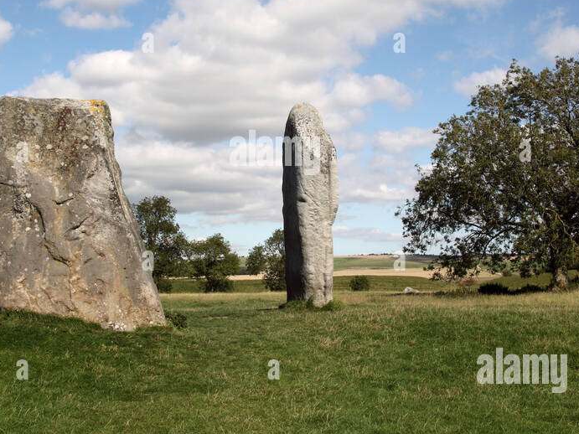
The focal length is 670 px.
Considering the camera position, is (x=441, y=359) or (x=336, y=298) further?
(x=336, y=298)

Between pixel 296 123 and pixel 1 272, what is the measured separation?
408 inches

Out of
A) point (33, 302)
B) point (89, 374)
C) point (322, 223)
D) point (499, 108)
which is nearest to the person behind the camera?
point (89, 374)

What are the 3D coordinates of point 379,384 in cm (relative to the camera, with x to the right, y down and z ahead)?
(166, 310, 1269)

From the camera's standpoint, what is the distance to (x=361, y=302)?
2415 centimetres

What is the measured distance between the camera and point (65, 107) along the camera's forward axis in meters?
15.3

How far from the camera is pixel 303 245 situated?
2073 centimetres

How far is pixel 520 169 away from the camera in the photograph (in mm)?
30240

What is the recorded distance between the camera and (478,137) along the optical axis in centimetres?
3182

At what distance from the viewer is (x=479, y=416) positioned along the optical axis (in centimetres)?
1076

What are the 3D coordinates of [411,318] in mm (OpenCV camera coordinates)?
(3075, 2558, 17165)

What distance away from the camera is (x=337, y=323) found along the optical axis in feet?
57.0

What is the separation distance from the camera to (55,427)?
9.79 metres

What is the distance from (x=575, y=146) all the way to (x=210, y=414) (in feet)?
85.8

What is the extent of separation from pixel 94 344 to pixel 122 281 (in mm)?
1931

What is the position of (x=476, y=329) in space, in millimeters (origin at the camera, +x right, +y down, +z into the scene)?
(4308, 2595, 15771)

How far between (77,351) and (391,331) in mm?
7269

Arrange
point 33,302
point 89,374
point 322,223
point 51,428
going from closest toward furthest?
point 51,428 < point 89,374 < point 33,302 < point 322,223

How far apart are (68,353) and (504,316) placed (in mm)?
10473

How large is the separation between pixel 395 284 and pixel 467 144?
118 feet

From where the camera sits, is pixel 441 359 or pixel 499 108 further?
pixel 499 108

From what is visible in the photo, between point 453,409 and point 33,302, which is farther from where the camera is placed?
point 33,302

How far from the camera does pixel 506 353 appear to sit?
46.8 ft
